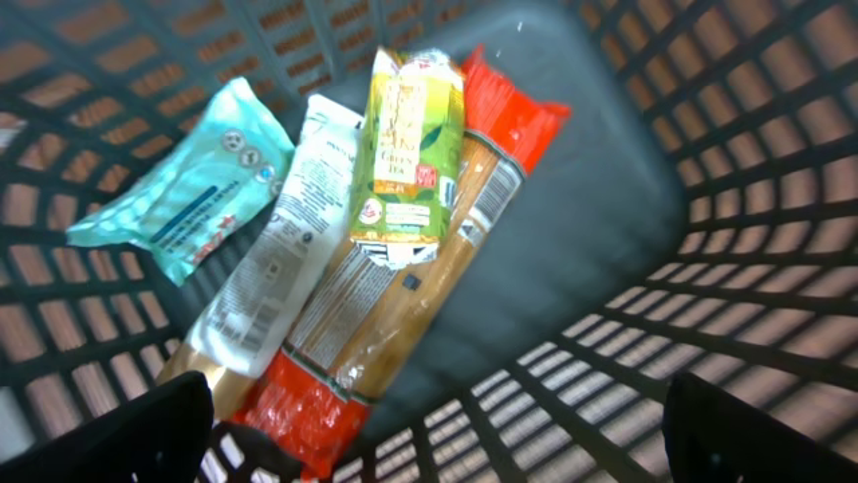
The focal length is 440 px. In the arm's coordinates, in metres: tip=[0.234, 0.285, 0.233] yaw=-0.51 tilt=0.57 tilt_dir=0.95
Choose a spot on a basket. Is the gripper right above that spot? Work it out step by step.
Basket: pixel (672, 246)
Spot straight below the gripper: (408, 329)
Gap right in the image ≈ 0.188 m
Gap up in the image ≈ 0.057 m
Image right, in the arm's axes = (cos(yaw), sin(yaw)) = (cos(-0.51), sin(-0.51)) = (0.873, -0.488)
Image up, in the arm's axes = (-sin(yaw), cos(yaw)) = (0.488, 0.873)
Move = gap right × image right + gap up × image up = 0.188 × (0.873, -0.488) + 0.057 × (0.488, 0.873) = (0.192, -0.042) m
Target = tip + move = (0.234, 0.285) + (0.192, -0.042) = (0.426, 0.243) m
Distance to move = √(0.192² + (-0.042)²) = 0.197 m
Lined up (within 0.02 m)? 0.197 ≥ 0.02, so no
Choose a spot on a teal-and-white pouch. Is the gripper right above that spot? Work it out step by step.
Teal-and-white pouch: pixel (216, 181)
Spot straight below the gripper: (408, 329)
Gap right in the image ≈ -0.118 m
Gap up in the image ≈ 0.089 m
Image right, in the arm's axes = (cos(yaw), sin(yaw)) = (cos(-0.51), sin(-0.51)) = (0.873, -0.488)
Image up, in the arm's axes = (-sin(yaw), cos(yaw)) = (0.488, 0.873)
Move = gap right × image right + gap up × image up = -0.118 × (0.873, -0.488) + 0.089 × (0.488, 0.873) = (-0.060, 0.135) m
Target = tip + move = (0.234, 0.285) + (-0.060, 0.135) = (0.174, 0.420) m
Distance to move = √((-0.060)² + 0.135²) = 0.148 m
Lined up (within 0.02 m)? 0.148 ≥ 0.02, so no
